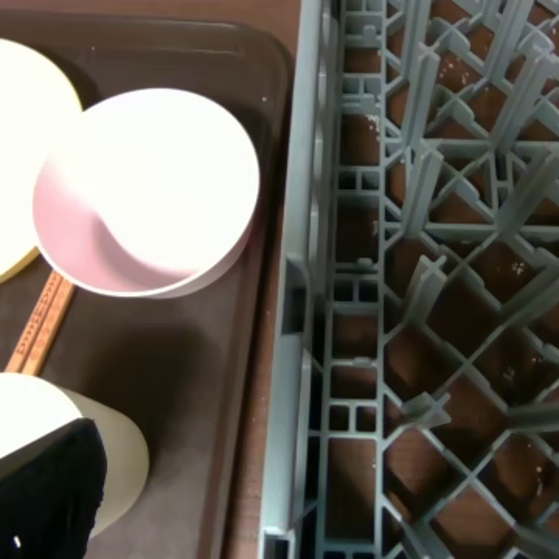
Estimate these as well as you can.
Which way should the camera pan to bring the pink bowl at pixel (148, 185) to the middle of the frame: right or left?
left
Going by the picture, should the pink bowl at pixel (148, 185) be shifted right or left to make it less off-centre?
right
